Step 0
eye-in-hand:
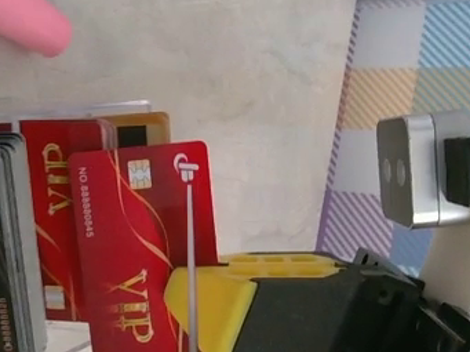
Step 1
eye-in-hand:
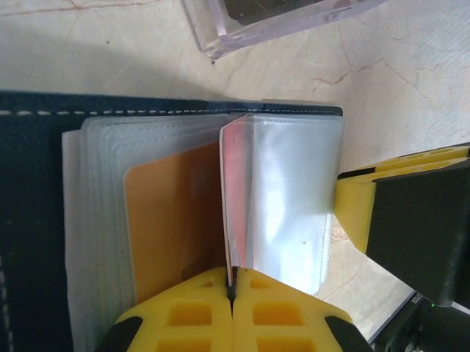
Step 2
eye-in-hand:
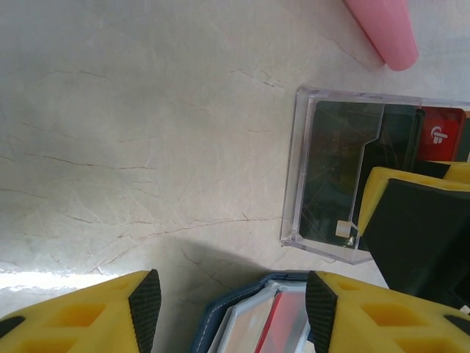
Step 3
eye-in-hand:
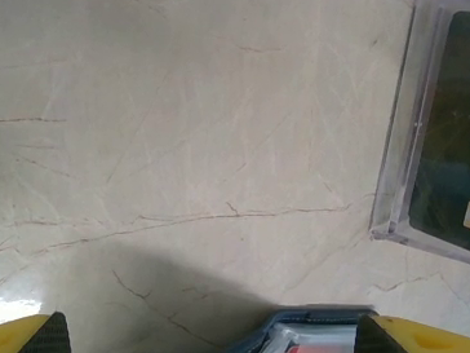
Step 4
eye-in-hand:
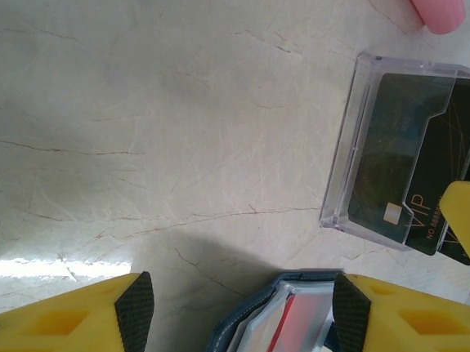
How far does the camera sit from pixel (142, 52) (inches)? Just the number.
4.3

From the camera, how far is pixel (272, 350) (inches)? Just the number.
7.7

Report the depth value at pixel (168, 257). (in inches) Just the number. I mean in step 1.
3.8

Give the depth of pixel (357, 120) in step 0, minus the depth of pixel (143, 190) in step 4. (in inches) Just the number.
25.4

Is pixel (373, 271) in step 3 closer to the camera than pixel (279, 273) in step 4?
no

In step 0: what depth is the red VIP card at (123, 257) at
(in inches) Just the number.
8.2

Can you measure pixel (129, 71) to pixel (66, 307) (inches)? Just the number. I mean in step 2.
3.4

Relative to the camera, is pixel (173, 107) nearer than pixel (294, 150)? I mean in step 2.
yes

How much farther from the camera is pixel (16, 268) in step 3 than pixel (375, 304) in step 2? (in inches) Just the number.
2.2

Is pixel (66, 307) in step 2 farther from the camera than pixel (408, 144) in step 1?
no

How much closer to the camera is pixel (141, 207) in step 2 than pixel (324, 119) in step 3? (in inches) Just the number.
1.9

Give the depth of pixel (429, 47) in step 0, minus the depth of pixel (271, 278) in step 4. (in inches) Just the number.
22.1

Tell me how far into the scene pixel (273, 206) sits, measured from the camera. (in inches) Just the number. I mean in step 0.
21.5

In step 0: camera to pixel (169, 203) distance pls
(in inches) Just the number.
8.1

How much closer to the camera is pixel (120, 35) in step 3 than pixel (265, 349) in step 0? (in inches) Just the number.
2.5

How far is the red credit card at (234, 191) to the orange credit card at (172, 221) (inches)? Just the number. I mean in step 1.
1.0

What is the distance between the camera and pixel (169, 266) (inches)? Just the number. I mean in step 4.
5.7

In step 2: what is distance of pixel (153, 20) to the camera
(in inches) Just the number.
4.6

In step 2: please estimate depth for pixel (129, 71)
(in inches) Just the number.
4.5

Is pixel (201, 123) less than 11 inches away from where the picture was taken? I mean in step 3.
yes

